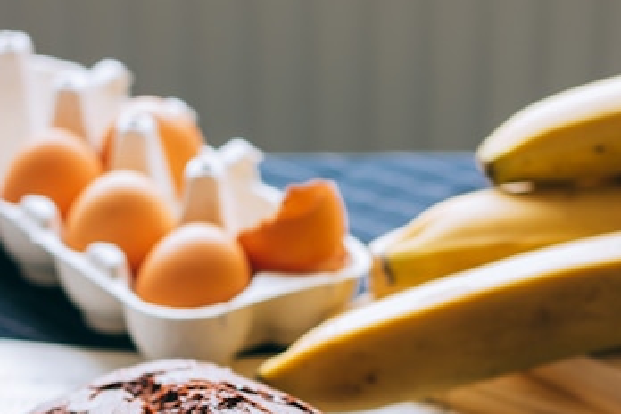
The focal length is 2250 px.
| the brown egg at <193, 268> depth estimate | 90.3 cm |
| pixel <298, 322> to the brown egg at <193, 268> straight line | 5.4 cm |
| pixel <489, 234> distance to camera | 92.9 cm |
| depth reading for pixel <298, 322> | 93.3 cm |
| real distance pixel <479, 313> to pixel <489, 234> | 7.8 cm |
